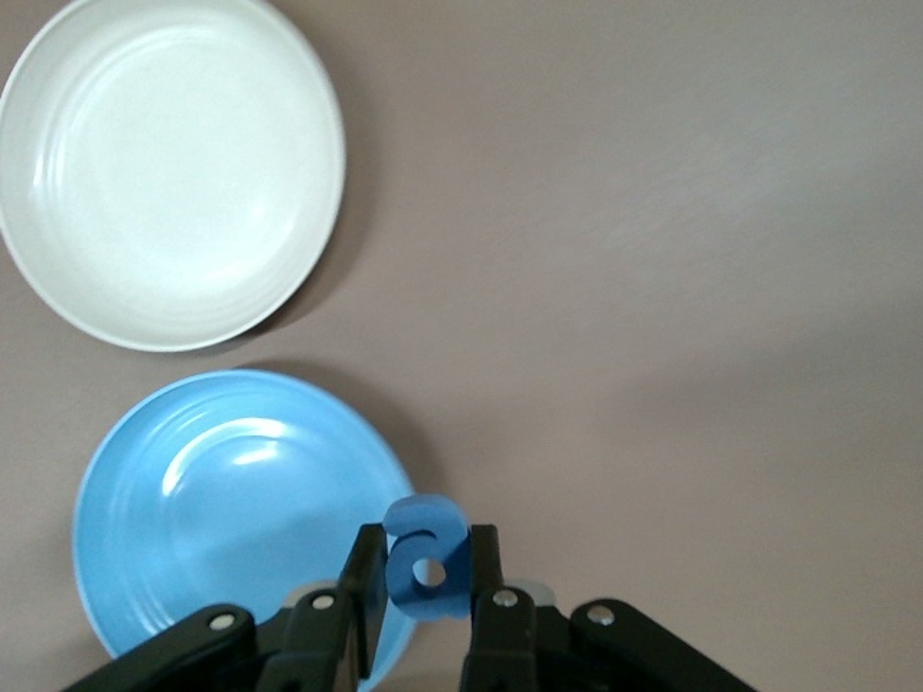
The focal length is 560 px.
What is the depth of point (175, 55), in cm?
32.3
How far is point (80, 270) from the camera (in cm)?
33.5
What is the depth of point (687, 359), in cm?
30.7
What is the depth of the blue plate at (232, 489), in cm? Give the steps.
Physical span ≈ 19.5 cm
Edges: (78, 586), (358, 417)
Apparent span = √((358 - 78)² + (586 - 417)²) = 327 px
Distance from the camera = focal length · physical span / apparent span = 560 · 19.5 / 327 = 33.4 cm
